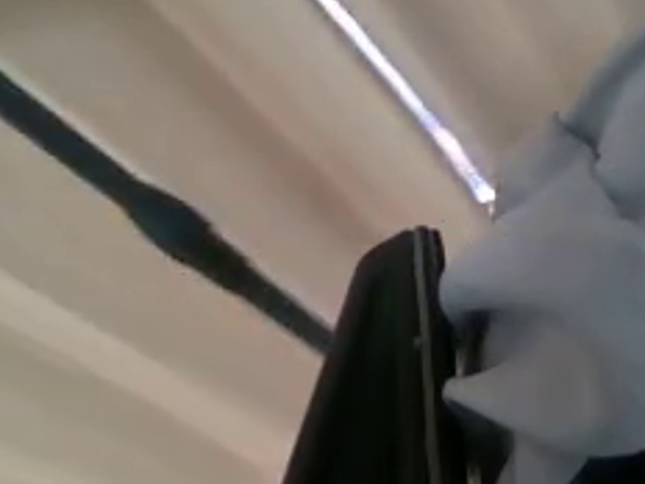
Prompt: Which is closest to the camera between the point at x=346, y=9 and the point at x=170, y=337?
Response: The point at x=346, y=9 is the nearer one.

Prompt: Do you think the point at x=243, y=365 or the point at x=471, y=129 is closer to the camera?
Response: The point at x=471, y=129 is closer to the camera.

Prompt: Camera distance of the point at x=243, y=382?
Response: 1119mm from the camera.

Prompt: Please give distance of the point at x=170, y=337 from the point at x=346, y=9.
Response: 429mm

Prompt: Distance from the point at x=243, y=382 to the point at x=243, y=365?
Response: Roughly 35mm.

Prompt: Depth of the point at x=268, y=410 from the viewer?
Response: Depth: 1180mm.

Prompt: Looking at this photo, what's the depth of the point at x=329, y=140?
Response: Its depth is about 907mm.

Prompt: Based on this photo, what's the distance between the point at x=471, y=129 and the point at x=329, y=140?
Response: Around 143mm.

